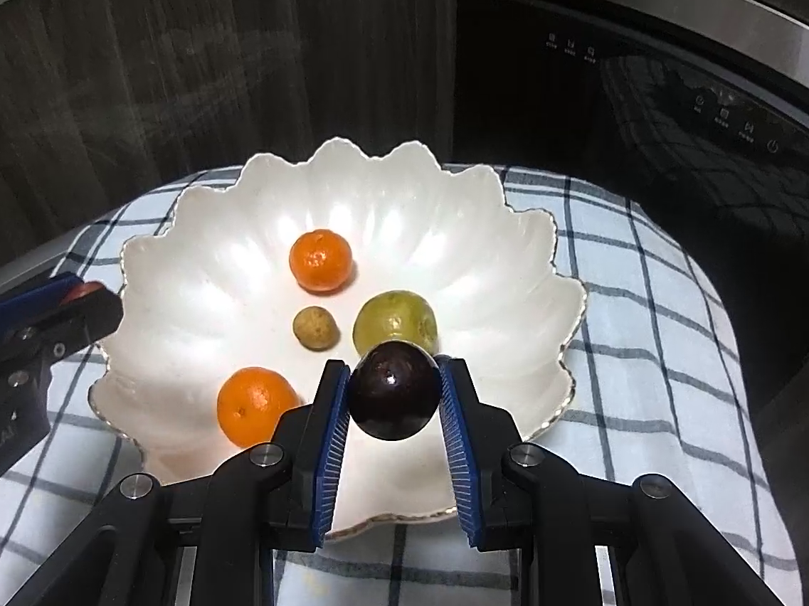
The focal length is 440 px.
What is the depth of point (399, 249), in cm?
32.7
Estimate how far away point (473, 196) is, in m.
0.30
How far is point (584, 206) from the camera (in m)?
0.36
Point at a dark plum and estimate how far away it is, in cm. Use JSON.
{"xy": [393, 387], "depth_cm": 10.7}
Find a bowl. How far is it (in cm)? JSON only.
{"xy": [211, 295], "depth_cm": 29.7}
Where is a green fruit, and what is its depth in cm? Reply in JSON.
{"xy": [393, 314], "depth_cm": 23.3}
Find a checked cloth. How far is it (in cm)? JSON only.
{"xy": [409, 597], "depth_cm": 16.4}
